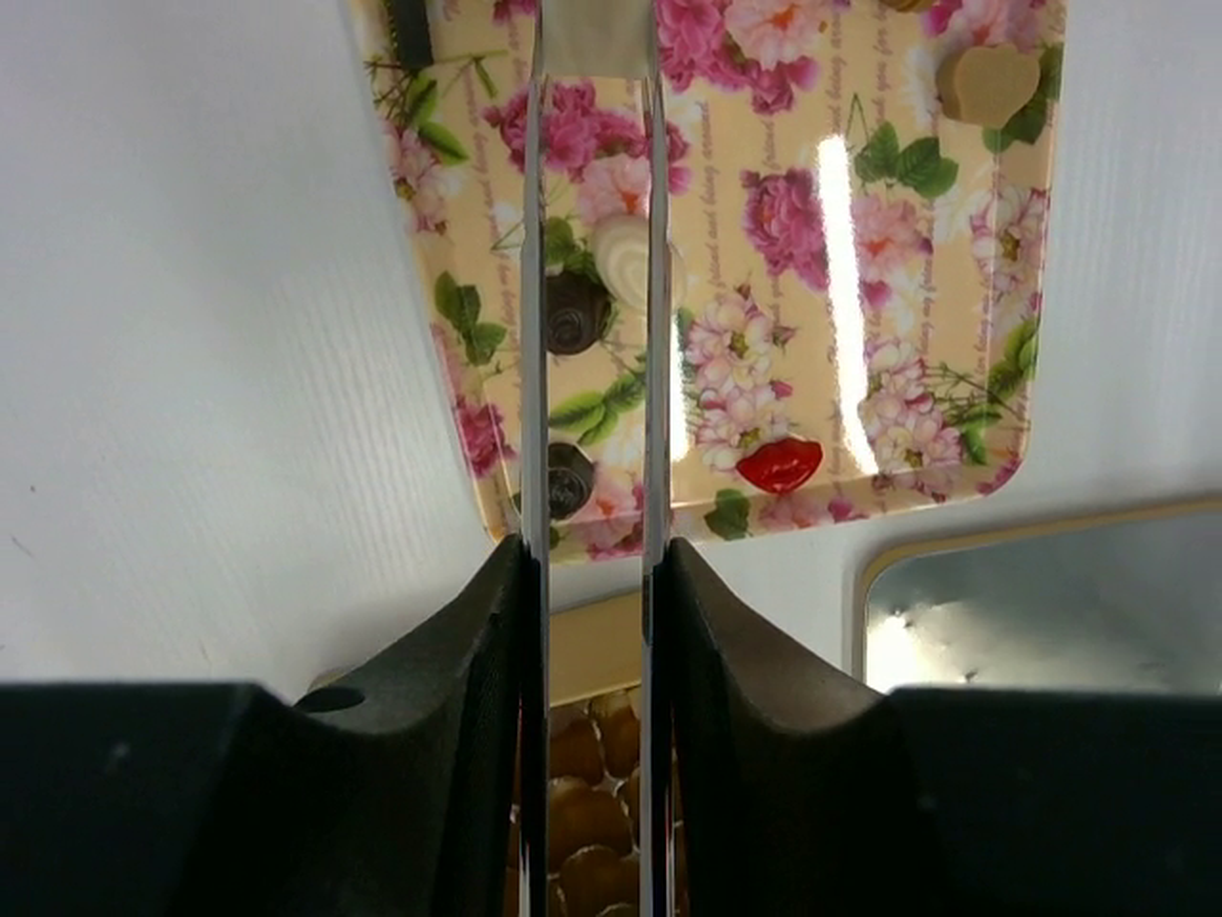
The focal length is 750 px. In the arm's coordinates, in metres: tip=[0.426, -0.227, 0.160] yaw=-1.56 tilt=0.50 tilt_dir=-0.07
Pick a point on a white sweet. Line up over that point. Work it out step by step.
White sweet: pixel (621, 245)
Going straight down, the gripper lands at: (583, 371)
Error right in the picture ≈ 0.013 m
Error up in the picture ≈ 0.047 m
Picture right, in the arm's axes = (cos(yaw), sin(yaw)) = (cos(-1.56), sin(-1.56)) = (0.011, -1.000)
Picture up, in the arm's axes = (-sin(yaw), cos(yaw)) = (1.000, 0.011)
Move = error right × picture right + error up × picture up = 0.013 × (0.011, -1.000) + 0.047 × (1.000, 0.011) = (0.047, -0.012) m
Target = tip + move = (0.426, -0.227) + (0.047, -0.012) = (0.473, -0.239) m
Distance to move = √(0.047² + (-0.012)²) = 0.049 m
Already lined up (within 0.02 m)? 0.049 ≥ 0.02, so no
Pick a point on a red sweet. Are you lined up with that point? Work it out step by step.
Red sweet: pixel (779, 463)
Going straight down, the gripper lands at: (583, 371)
Error right in the picture ≈ 0.075 m
Error up in the picture ≈ -0.036 m
Picture right, in the arm's axes = (cos(yaw), sin(yaw)) = (cos(-1.56), sin(-1.56)) = (0.011, -1.000)
Picture up, in the arm's axes = (-sin(yaw), cos(yaw)) = (1.000, 0.011)
Move = error right × picture right + error up × picture up = 0.075 × (0.011, -1.000) + (-0.036) × (1.000, 0.011) = (-0.035, -0.075) m
Target = tip + move = (0.426, -0.227) + (-0.035, -0.075) = (0.391, -0.302) m
Distance to move = √((-0.035)² + (-0.075)²) = 0.083 m
Lined up (within 0.02 m)? 0.083 ≥ 0.02, so no
